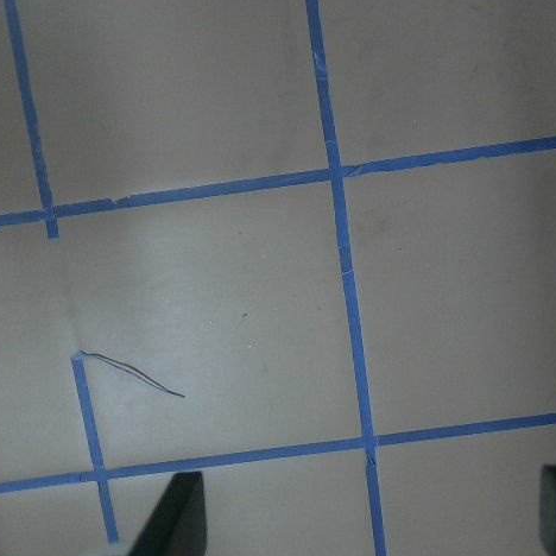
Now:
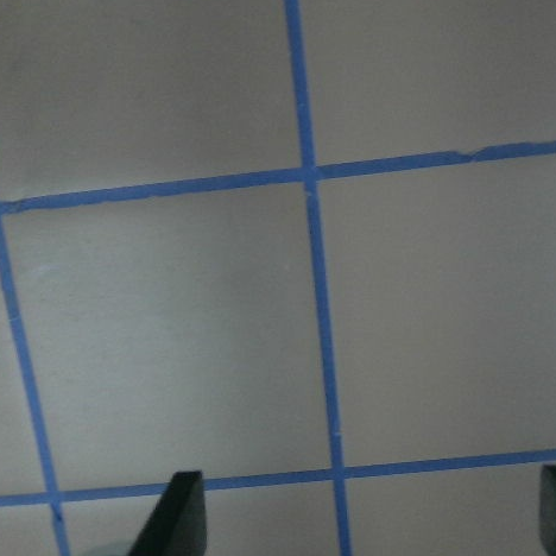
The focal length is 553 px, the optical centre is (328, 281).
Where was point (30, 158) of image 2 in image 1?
[374, 127]
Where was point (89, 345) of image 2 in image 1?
[412, 295]
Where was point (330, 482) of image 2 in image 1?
out of view
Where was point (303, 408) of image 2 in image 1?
out of view
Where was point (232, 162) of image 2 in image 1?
[552, 125]
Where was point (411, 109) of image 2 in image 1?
out of view
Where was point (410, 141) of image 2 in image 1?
out of view
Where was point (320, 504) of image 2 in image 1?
out of view
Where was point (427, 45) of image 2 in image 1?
out of view
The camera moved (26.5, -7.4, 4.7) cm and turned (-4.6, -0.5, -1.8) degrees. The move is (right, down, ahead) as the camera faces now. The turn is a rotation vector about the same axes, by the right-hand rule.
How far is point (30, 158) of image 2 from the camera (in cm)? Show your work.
Match in image 1: (374, 127)
Lens distortion: small
With the camera's turn undone = (374, 127) rotated by (4.6, 0.5, 1.8) degrees = (386, 79)
Parallax in x = 386 − 30 = 356 px
Pixels from centre = 386 − 328 = 58 px
Depth = (focal length × move right − pixels from centre × move ahead) / parallax = (553 × 26.5 − 58 × 4.7) / 356 = (14654.5 − 272.6) / 356 = 14381.9 / 356 = 40.4 cm
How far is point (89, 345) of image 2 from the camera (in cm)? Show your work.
Match in image 1: (412, 295)
Lens distortion: small
With the camera's turn undone = (412, 295) rotated by (4.6, 0.5, 1.8) degrees = (417, 253)
Parallax in x = 417 − 89 = 328 px
Pixels from centre = 417 − 328 = 89 px
Depth = (focal length × move right − pixels from centre × move ahead) / parallax = (553 × 26.5 − 89 × 4.7) / 328 = (14654.5 − 418.3) / 328 = 14236.2 / 328 = 43.4 cm
